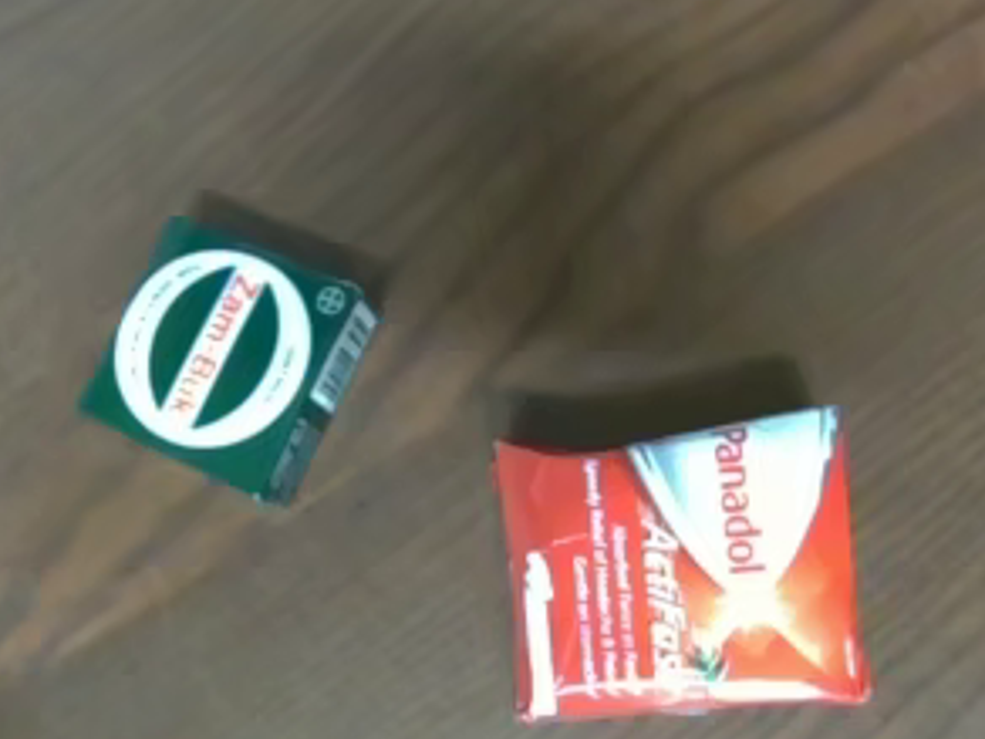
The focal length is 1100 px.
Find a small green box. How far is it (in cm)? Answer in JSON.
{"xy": [244, 335], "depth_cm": 29.7}
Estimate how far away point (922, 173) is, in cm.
30.1
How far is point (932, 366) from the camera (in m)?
0.292
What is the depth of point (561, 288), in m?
0.312
